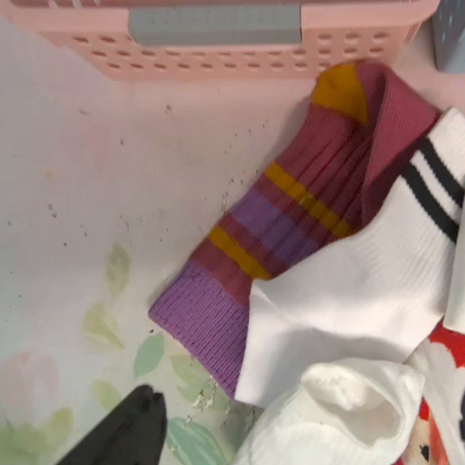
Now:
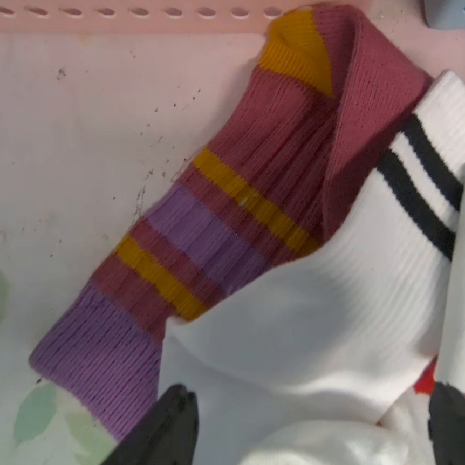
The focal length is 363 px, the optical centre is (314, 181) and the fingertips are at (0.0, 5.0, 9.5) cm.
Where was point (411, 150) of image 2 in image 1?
[426, 163]
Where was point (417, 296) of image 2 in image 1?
[431, 268]
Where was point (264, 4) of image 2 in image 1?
[319, 60]
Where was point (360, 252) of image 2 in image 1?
[389, 236]
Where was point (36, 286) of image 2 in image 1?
[150, 261]
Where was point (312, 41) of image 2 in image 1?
[353, 87]
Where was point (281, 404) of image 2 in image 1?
[332, 344]
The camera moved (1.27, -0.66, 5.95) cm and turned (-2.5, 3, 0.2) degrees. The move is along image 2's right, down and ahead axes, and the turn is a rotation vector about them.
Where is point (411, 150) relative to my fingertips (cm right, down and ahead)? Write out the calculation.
Match in image 1: (426, 163)
Lens distortion: small
Corrected for the turn = (426, 163) rotated by (2.5, -3, -0.2) degrees = (406, 147)
Disparity in x = 406 − 411 = -5 px, too small to triangulate
Estimated depth ≈ 15.0 cm
Right of the camera = (x − centre x) × depth ÷ focal length = (411 − 314) × 15.0 ÷ 363 = 4.0 cm
Down from the camera = (y − centre y) × depth ÷ focal length = (150 − 181) × 15.0 ÷ 363 = -1.3 cm
From the fingertips = (right, down, depth) − fingertips = (4.0, -1.3, 15.0) − (0.0, 5.0, 9.5) = (4.0, -6.3, 5.5) cm
If I closed now, would that point be between the fingertips? no
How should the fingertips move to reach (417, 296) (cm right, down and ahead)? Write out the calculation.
Match in image 1: (431, 268)
Lens distortion: small
Corrected for the turn = (431, 268) rotated by (2.5, -3, -0.2) degrees = (410, 250)
Disparity in y = 250 − 296 = -46 px
Pixels from centre = 250 − 181 = 69 px
Depth = (focal length × move down − pixels from centre × move ahead) ÷ disparity = (363 × (-0.66) − 69 × 5.95) ÷ (-46) = (-239.58 − 410.55) ÷ (-46) = -650.13 ÷ (-46) = 14.1 cm
Right of the camera ≈ 4.0 cm
Down from the camera ≈ 4.2 cm
From the fingertips = (right, down, depth) − fingertips = (4.0, 4.2, 14.1) − (0.0, 5.0, 9.5) = (4.0, -0.8, 4.6) cm
If I closed now, would that point be between the fingertips? no
